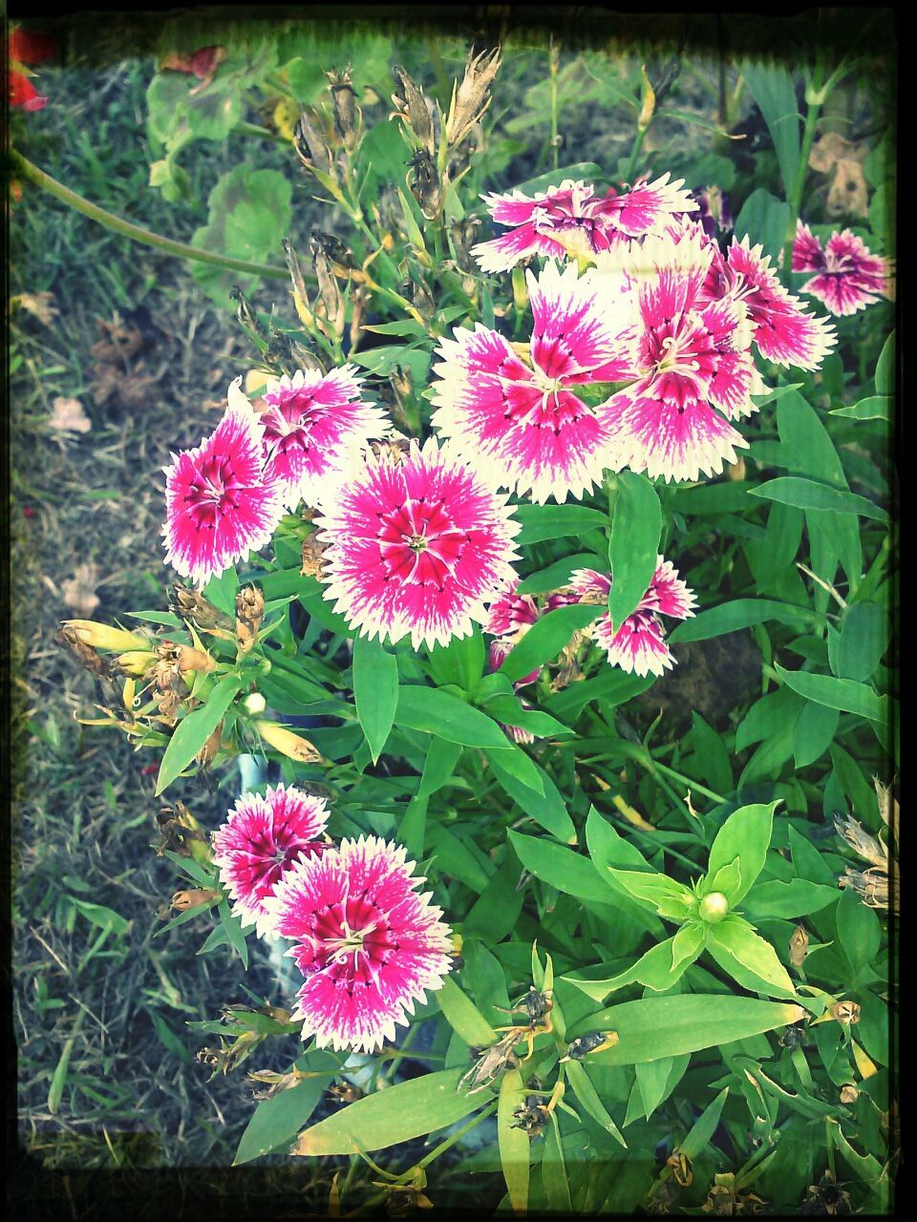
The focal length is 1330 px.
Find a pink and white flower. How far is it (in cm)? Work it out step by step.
Position in the image: (679, 363)
Endpoints: (676, 236), (681, 478)
Apparent size = √((681 − 676)² + (478 − 236)²) = 242 px
Physical size ≈ 4.4 cm
Distance = focal length × physical size ÷ apparent size = 1330 × 4.4 ÷ 242 = 24.2 cm
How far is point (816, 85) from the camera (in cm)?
25.1
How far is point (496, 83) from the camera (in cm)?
25.2
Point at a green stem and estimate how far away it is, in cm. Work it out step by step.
Position in the image: (130, 227)
Endpoints: (12, 166), (284, 279)
Apparent size = √((284 − 12)² + (279 − 166)²) = 295 px
Physical size ≈ 5.6 cm
Distance = focal length × physical size ÷ apparent size = 1330 × 5.6 ÷ 295 = 25.2 cm
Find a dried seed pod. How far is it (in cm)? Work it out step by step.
Position in the image: (413, 109)
Endpoints: (395, 64), (431, 156)
Apparent size = √((431 − 395)² + (156 − 64)²) = 99 px
Physical size ≈ 1.8 cm
Distance = focal length × physical size ÷ apparent size = 1330 × 1.8 ÷ 99 = 24.2 cm
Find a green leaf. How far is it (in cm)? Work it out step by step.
Position in the image: (682, 1025)
Endpoints: (572, 1038), (802, 1008)
Apparent size = √((802 − 572)² + (1038 − 1008)²) = 232 px
Physical size ≈ 4.2 cm
Distance = focal length × physical size ÷ apparent size = 1330 × 4.2 ÷ 232 = 24.1 cm
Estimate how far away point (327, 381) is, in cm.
24.7
